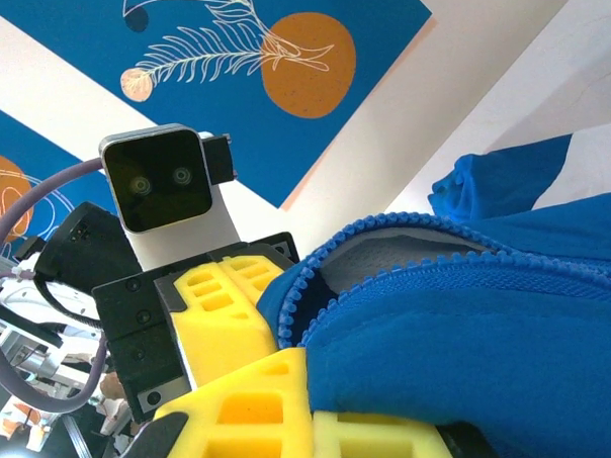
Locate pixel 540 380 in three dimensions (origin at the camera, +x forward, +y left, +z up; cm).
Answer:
(6.1, -3.6, -2.3)

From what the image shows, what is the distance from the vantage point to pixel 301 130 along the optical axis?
26.97 inches

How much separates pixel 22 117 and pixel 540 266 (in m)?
0.75

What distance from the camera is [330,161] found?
71.2cm

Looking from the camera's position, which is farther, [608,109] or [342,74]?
[342,74]

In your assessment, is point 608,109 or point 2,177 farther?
point 2,177

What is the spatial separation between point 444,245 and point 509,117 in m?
0.51

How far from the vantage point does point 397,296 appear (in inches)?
3.10

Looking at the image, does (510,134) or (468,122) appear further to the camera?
(468,122)

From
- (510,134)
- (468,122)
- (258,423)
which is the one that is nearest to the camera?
(258,423)

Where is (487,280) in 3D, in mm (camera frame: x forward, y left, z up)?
(80, -37, -10)

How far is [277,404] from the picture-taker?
0.07m

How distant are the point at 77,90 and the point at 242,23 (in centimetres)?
27.7

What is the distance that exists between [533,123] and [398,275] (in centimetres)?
50.4

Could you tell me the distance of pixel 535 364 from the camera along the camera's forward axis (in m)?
0.06

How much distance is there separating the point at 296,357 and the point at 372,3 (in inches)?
26.52

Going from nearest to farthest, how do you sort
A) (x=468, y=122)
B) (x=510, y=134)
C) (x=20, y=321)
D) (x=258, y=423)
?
(x=258, y=423) < (x=20, y=321) < (x=510, y=134) < (x=468, y=122)

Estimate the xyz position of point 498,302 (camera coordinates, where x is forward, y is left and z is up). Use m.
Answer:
(0.075, -0.037, -0.014)

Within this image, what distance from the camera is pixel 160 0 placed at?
1.917 feet

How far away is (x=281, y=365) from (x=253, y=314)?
46 mm

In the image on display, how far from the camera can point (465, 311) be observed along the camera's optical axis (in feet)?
0.24

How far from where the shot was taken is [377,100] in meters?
0.68

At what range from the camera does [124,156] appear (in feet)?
0.54
